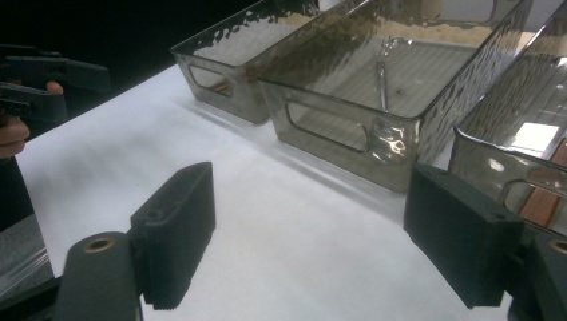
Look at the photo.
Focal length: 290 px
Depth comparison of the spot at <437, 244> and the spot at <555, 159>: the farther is the spot at <555, 159>.
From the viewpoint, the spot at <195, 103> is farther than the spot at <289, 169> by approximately 13.6 centimetres.
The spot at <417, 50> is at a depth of 38.4 centimetres.
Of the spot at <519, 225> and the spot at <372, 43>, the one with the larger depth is the spot at <372, 43>.
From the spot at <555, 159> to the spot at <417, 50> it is 22.2 centimetres.
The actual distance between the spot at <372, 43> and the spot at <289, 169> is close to 23.2 centimetres.
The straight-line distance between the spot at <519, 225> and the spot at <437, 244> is 2.2 centimetres.
